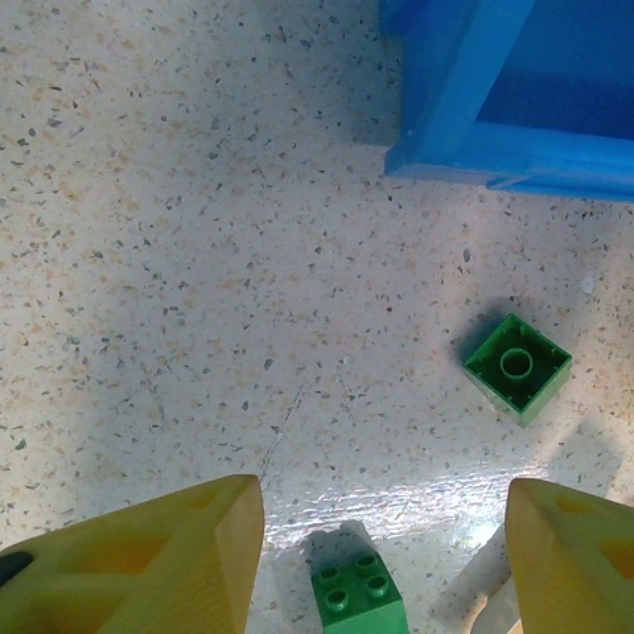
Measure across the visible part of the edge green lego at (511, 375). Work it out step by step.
Actual size ≈ 3.4 cm
Opposite edges: (491, 399), (545, 338)
Size in the image = √((545 - 491)² + (399 - 338)²) = 81 px
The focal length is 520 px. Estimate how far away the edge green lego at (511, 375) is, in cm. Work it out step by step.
Depth = focal length × actual size / size in the image = 520 × 3.4 / 81 = 21.8 cm
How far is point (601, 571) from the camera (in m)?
0.060
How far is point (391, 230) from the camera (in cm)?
21.2
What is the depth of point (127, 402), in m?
0.191
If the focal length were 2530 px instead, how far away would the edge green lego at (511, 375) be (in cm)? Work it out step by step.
Depth = focal length × actual size / size in the image = 2530 × 3.4 / 81 = 106.2 cm
